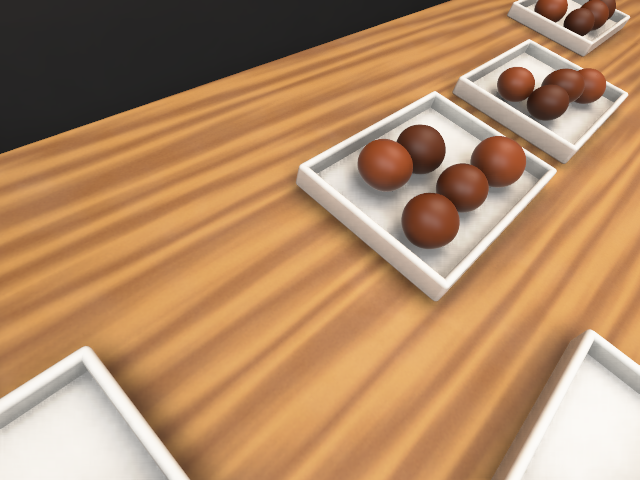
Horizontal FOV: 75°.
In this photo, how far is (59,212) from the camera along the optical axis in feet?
0.84

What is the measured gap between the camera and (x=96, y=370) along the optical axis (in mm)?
185

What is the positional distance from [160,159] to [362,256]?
0.518 ft

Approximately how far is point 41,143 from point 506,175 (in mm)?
332

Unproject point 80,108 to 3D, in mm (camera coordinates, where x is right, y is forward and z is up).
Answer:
(-237, 416, 130)

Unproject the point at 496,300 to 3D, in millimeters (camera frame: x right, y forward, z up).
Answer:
(117, 278, -40)

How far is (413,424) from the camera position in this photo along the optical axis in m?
0.22

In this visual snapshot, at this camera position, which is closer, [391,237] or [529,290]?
[391,237]

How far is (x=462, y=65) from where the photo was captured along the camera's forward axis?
18.69 inches

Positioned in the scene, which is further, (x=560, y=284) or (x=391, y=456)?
(x=560, y=284)

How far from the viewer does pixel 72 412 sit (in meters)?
0.19

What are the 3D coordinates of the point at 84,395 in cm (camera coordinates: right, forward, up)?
(-10.7, 19.1, -7.1)

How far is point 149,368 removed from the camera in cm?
20.9

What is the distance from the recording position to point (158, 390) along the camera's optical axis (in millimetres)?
204

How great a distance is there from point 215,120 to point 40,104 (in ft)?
0.60

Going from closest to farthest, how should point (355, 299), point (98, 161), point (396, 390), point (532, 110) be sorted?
point (396, 390), point (355, 299), point (98, 161), point (532, 110)

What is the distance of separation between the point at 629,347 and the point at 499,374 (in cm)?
10.3

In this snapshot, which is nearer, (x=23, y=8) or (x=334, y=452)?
(x=334, y=452)

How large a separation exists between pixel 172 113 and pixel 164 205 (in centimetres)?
9.7

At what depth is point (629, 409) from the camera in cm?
24.0

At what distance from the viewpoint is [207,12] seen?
0.45 meters

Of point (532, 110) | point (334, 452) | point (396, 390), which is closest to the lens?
point (334, 452)

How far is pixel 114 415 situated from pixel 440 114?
1.145 feet
